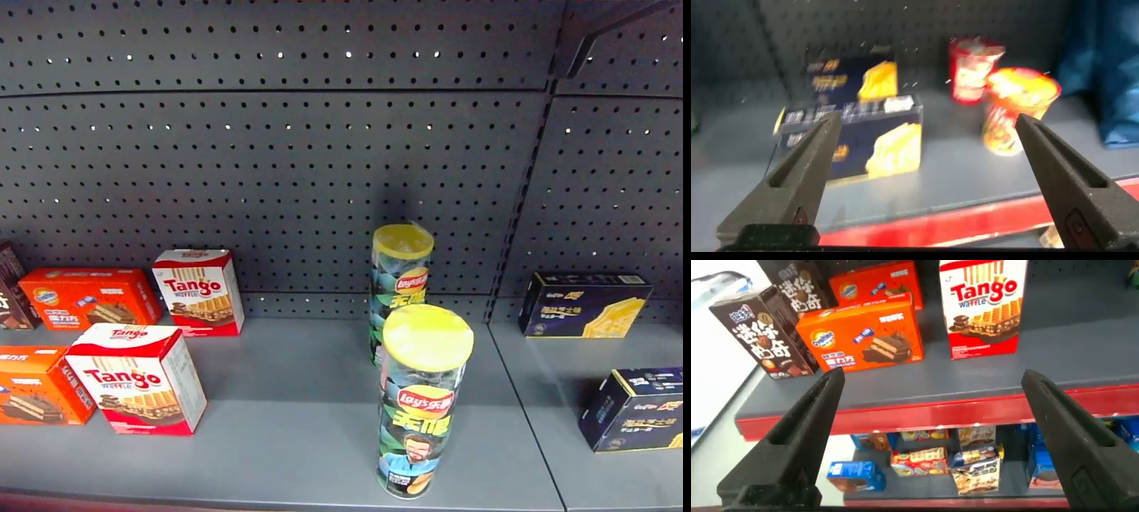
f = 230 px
When you look at this photo, can you tell me which of the two, pixel 919,446 or the shelf at 922,411, is positioned farther away from the camera that took it?
Answer: Checking pixel 919,446 against the shelf at 922,411, the farther from the camera turns out to be pixel 919,446.
Say which is nearer to the lens: pixel 837,284 or pixel 1094,319.
Answer: Of pixel 837,284 and pixel 1094,319, the shallower in depth is pixel 1094,319.
From this vantage point, how far off is pixel 1112,401? (Unit: centimeters)
Answer: In camera coordinates, pixel 1112,401 has a depth of 28.1 centimetres.
Pixel 913,274 is how far from the camera? (Unit: centimeters)
Answer: Pixel 913,274 has a depth from the camera of 44.3 centimetres.
